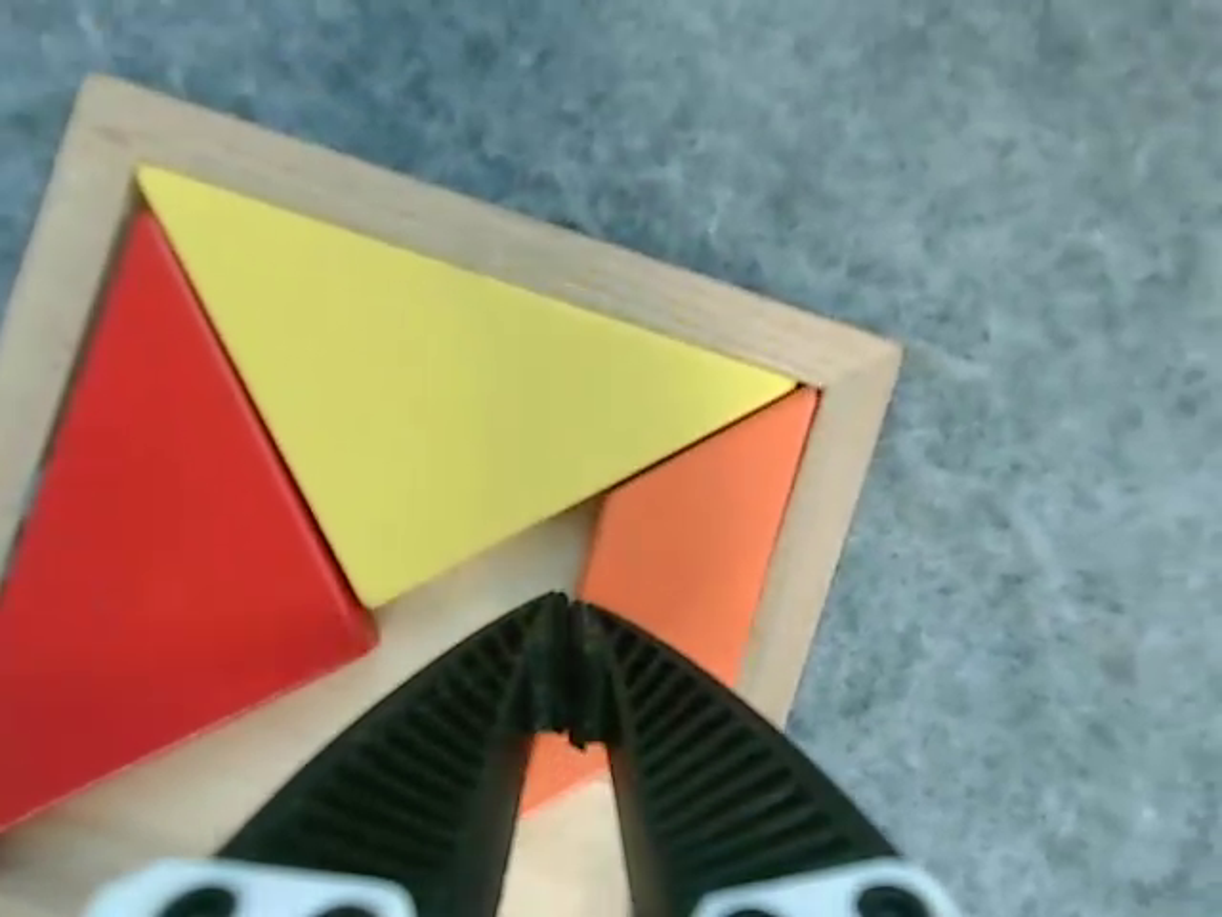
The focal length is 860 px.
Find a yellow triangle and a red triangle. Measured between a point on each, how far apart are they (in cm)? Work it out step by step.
Yellow triangle: pixel (442, 392), depth ≈ 11.2 cm
Red triangle: pixel (155, 518), depth ≈ 11.2 cm
Offset across the image ≈ 4.1 cm
Depth offset = 11.2 - 11.2 = 0.0 cm
Total distance = √(offset across the image² + depth offset²) = √(4.1² + 0.0²) = 4.1 cm
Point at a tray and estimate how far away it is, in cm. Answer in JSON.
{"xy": [850, 409], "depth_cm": 11.4}
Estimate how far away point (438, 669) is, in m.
0.101
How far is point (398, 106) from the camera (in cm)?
11.5
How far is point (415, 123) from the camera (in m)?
0.116
